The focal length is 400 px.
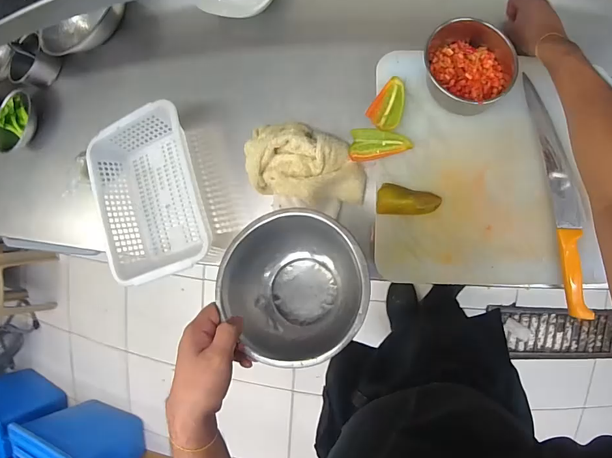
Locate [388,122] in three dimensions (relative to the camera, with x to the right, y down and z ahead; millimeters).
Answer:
(117, -152, 547)

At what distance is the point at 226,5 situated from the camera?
0.615 meters

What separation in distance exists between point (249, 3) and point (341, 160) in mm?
332

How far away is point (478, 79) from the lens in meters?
0.480

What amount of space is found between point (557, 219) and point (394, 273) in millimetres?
253

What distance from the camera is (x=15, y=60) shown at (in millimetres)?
702

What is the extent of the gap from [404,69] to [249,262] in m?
0.355

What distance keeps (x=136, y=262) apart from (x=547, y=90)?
2.360 feet

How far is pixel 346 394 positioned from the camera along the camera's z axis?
676mm

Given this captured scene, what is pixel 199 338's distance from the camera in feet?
1.320

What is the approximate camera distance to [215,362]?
38.6 centimetres

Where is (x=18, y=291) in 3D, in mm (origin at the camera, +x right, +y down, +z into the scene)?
(-1642, 363, 1832)

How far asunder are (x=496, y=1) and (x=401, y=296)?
3.509 feet

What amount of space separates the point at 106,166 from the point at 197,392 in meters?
0.454

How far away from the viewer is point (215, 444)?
0.390 m

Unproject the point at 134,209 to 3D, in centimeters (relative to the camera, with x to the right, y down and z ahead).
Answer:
(-31.1, -3.5, 67.8)

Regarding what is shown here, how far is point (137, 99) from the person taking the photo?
2.316 feet

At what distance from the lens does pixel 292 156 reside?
0.552 m
